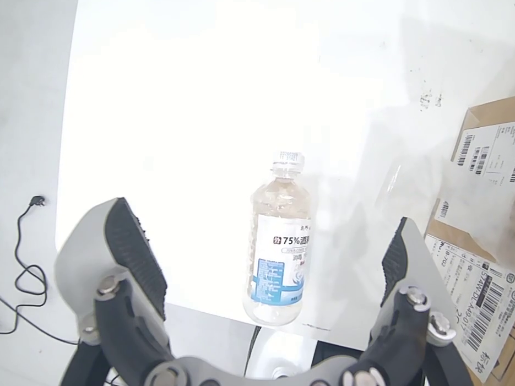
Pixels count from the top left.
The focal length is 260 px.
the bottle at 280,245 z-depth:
25.5 centimetres.
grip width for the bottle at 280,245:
6.1 centimetres.
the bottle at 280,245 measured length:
18.4 centimetres.
